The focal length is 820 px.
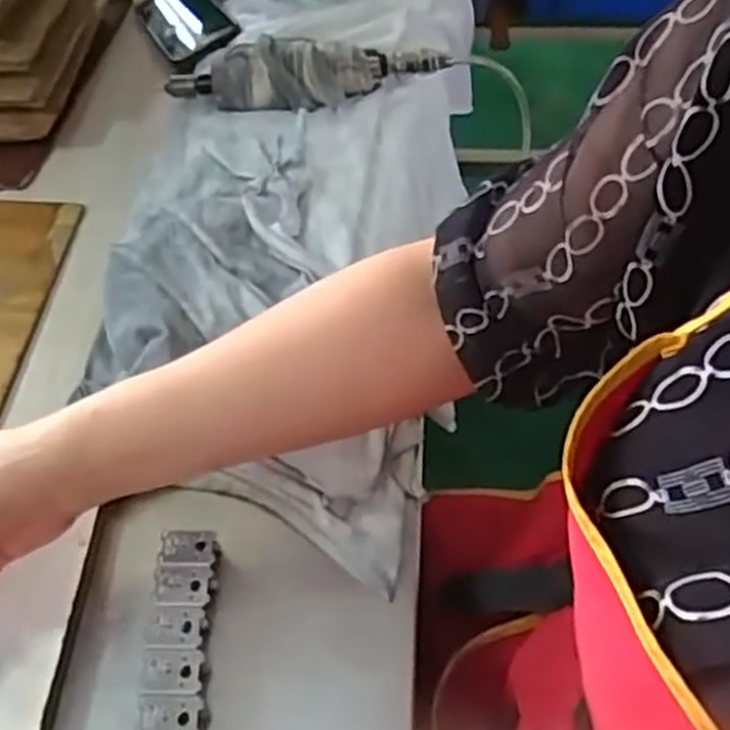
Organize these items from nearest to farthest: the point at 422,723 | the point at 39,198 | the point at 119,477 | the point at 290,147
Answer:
the point at 119,477
the point at 422,723
the point at 290,147
the point at 39,198

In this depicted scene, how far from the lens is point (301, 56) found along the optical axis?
65.7cm

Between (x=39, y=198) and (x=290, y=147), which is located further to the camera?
(x=39, y=198)

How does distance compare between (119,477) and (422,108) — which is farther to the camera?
(422,108)

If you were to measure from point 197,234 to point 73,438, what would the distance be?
0.647ft

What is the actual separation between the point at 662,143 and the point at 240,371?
23.7 cm

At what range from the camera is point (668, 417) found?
0.262 metres

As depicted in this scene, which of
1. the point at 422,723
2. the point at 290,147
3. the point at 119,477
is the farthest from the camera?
the point at 290,147

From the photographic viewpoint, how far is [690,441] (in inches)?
9.88

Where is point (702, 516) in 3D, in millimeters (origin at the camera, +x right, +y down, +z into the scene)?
(93, 40, 237)

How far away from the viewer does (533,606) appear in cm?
52.7

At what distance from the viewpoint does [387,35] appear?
0.735m

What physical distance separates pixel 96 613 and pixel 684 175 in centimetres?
40.0

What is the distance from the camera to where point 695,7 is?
26.5 centimetres

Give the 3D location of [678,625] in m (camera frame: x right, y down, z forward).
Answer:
(0.080, 0.065, 0.223)

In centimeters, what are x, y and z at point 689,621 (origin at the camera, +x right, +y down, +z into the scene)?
(8.2, 6.4, 22.1)

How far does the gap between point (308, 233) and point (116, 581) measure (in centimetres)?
25.8

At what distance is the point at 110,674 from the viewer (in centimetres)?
47.5

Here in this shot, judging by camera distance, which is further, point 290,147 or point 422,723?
point 290,147

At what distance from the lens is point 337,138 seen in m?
0.636

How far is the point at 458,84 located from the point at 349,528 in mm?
567

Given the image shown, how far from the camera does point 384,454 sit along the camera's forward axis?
0.544 metres

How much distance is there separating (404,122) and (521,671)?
1.404 ft
